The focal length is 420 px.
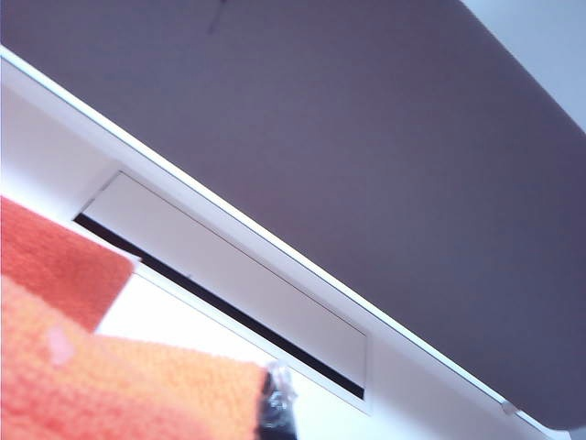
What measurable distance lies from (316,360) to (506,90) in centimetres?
34.9

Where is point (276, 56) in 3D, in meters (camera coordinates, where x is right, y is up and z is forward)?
(-0.020, 0.155, 0.400)

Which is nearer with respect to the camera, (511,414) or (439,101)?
(439,101)

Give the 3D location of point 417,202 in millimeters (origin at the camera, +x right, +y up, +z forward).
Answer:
(137, 19, 476)

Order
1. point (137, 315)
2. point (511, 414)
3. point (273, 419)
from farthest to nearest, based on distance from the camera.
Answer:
point (511, 414) → point (137, 315) → point (273, 419)

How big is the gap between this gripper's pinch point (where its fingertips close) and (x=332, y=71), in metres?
0.356

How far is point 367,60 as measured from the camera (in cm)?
38.9

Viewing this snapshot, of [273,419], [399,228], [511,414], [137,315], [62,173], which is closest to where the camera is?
[273,419]

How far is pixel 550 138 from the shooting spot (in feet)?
1.343

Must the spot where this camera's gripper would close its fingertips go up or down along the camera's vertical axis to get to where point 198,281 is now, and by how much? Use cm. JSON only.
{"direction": "down", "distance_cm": 3.1}

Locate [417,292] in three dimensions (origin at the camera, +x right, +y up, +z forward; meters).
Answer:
(0.162, -0.101, 0.565)

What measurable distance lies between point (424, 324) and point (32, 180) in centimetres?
51.6

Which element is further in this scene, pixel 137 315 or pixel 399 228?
pixel 399 228

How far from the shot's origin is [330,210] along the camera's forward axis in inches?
19.82

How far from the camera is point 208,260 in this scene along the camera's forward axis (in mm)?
474

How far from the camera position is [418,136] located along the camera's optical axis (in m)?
0.427

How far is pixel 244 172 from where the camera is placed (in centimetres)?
48.9

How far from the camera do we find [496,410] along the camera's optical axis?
68.0 centimetres

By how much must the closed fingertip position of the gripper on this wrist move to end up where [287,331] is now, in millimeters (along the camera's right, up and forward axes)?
(-3, -95, 392)

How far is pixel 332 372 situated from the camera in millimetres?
495

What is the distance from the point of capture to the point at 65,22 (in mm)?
411

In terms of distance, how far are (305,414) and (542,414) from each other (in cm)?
49.2

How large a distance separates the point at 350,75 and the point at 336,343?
322mm

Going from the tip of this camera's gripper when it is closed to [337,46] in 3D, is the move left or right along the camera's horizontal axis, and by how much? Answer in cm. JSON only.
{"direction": "right", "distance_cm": 4.5}

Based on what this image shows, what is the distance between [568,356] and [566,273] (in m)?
0.170

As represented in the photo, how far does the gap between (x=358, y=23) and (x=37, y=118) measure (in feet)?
1.120
